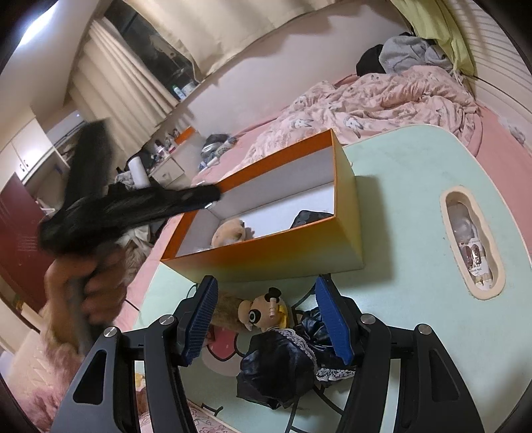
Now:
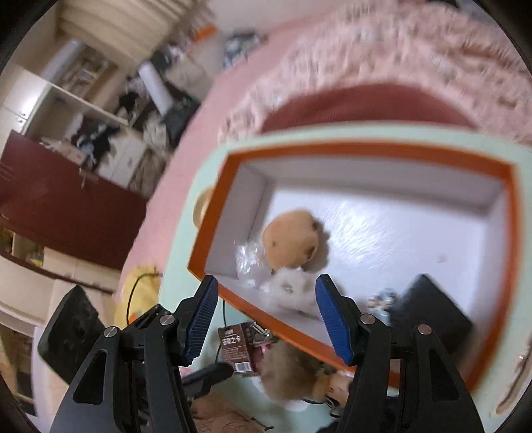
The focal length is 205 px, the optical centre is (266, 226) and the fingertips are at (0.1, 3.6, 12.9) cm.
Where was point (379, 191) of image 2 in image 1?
[283, 197]
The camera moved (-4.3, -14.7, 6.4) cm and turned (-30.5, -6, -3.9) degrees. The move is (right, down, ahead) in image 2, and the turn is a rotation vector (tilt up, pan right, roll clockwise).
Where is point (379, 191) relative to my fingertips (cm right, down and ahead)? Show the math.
In image 1: (283, 197)
Lens distortion: large, but it has little effect on this depth
Without the rotation = (283, 197) rotated by (30.5, 6, 3.9) degrees = (320, 63)
Shift in y = 63 - 191 = -128 px
Pixels from centre = 63 - 226 = -163 px
Depth = (focal length * move down - pixels from centre * move ahead) / shift = (205 * (-14.7) - (-163) * 6.4) / (-128) = (-3013.5 - (-1043.2)) / (-128) = -1970.3 / (-128) = 15.4 cm
Right of the camera ~ 9.7 cm
Down from the camera ~ -3.0 cm
Offset = (right, down, depth) - fingertips = (9.7, -3.0, 15.4) - (0.1, 3.6, 12.9) = (9.6, -6.6, 2.5) cm
Would the fingertips close on that exact spot? no
